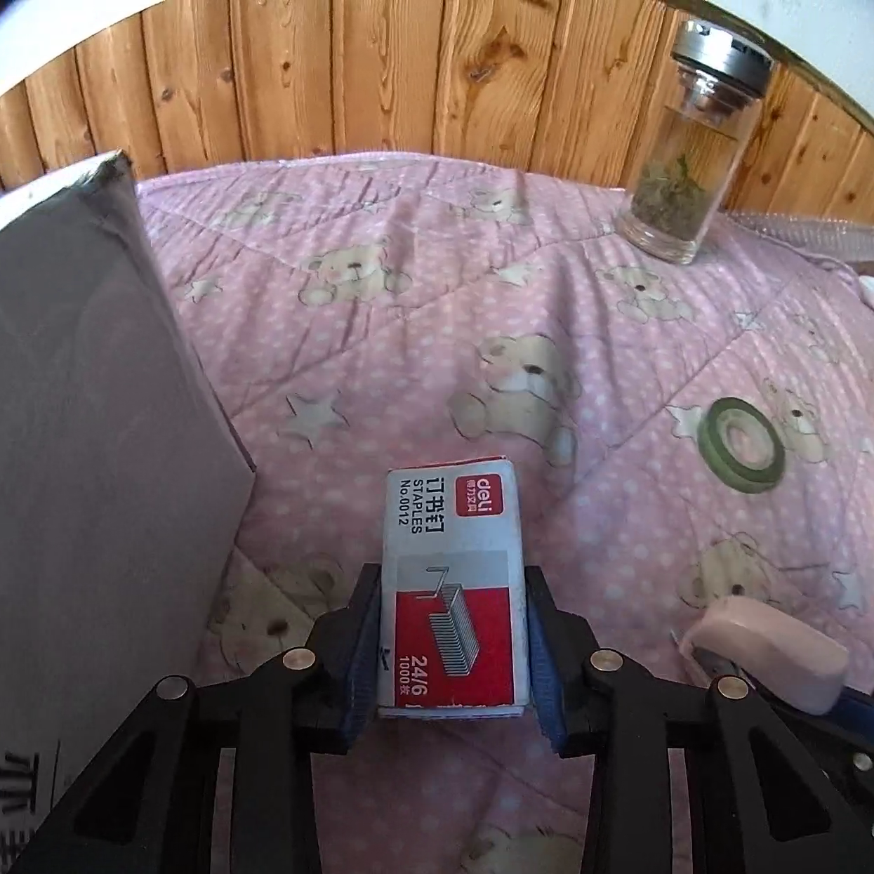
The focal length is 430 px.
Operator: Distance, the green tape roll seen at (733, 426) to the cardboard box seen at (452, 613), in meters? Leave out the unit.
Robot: 0.159
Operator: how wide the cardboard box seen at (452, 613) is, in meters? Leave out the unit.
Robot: 0.038
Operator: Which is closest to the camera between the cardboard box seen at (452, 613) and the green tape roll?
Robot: cardboard box
